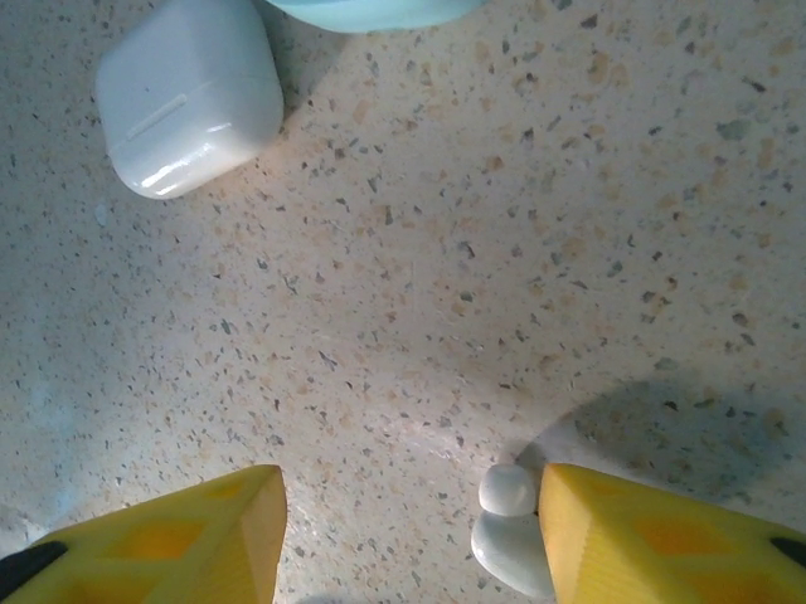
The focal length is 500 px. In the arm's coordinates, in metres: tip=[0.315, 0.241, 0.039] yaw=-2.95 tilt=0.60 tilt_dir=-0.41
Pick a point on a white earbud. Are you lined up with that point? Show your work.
White earbud: pixel (508, 529)
Spot straight below the gripper: (470, 437)
Offset right in the image ≈ 0.012 m
Offset up in the image ≈ -0.015 m
Image right, in the arm's axes = (cos(yaw), sin(yaw)) = (cos(-2.95), sin(-2.95)) = (-0.982, -0.190)
Image up, in the arm's axes = (-sin(yaw), cos(yaw)) = (0.190, -0.982)
Move = offset right × image right + offset up × image up = 0.012 × (-0.982, -0.190) + (-0.015) × (0.190, -0.982) = (-0.015, 0.012) m
Goal = tip + move = (0.315, 0.241) + (-0.015, 0.012) = (0.300, 0.253) m
Distance to move = √((-0.015)² + 0.012²) = 0.019 m
Lined up (within 0.02 m)? 0.019 < 0.02, so yes
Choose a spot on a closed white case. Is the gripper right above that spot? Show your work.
Closed white case: pixel (189, 95)
Spot straight below the gripper: (470, 437)
Offset right in the image ≈ -0.064 m
Offset up in the image ≈ 0.082 m
Image right, in the arm's axes = (cos(yaw), sin(yaw)) = (cos(-2.95), sin(-2.95)) = (-0.982, -0.190)
Image up, in the arm's axes = (-sin(yaw), cos(yaw)) = (0.190, -0.982)
Move = offset right × image right + offset up × image up = -0.064 × (-0.982, -0.190) + 0.082 × (0.190, -0.982) = (0.078, -0.068) m
Goal = tip + move = (0.315, 0.241) + (0.078, -0.068) = (0.393, 0.173) m
Distance to move = √(0.078² + (-0.068)²) = 0.103 m
Lined up (within 0.02 m)? 0.103 ≥ 0.02, so no
